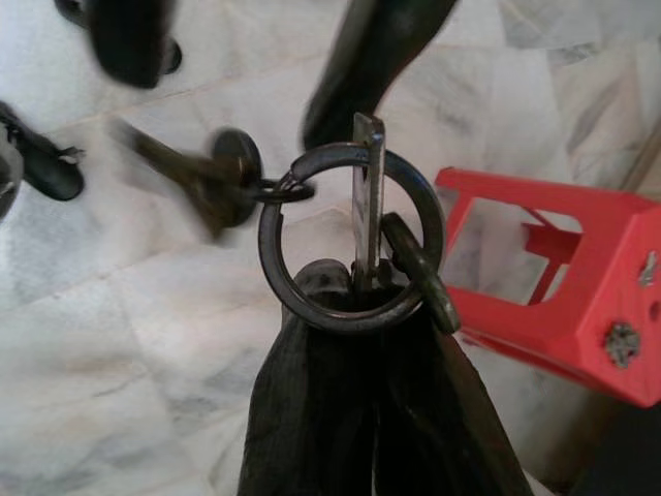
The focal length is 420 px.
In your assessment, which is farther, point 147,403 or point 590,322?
point 147,403

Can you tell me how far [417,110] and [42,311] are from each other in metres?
0.819

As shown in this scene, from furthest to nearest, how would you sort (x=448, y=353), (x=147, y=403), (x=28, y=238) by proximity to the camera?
(x=147, y=403)
(x=28, y=238)
(x=448, y=353)

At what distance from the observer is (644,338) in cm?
62.3

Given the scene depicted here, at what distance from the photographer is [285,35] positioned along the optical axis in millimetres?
788

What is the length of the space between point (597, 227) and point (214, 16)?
71.6cm

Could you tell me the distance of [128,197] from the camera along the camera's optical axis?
0.721 meters

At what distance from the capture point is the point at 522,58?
39.45 inches

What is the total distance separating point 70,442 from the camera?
0.743 metres

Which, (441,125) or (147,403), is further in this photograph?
(441,125)

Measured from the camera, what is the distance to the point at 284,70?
31.35 inches

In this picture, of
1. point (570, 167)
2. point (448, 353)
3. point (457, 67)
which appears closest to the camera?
point (448, 353)

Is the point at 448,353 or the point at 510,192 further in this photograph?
the point at 510,192

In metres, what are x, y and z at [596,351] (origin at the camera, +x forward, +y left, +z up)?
(0.584, -0.372, -0.154)

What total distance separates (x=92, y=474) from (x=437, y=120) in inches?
39.04

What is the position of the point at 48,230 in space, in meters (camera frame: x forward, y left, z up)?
(0.681, 0.463, 0.018)

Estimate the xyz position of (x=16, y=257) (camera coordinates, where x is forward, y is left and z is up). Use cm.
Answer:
(66.9, 50.7, -2.5)

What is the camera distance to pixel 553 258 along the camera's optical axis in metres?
0.977

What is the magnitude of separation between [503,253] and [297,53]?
2.263 feet

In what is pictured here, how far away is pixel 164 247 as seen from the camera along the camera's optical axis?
0.756m

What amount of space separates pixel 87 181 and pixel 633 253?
0.844 metres

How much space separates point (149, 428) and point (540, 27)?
124.0cm

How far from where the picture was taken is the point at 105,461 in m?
0.771
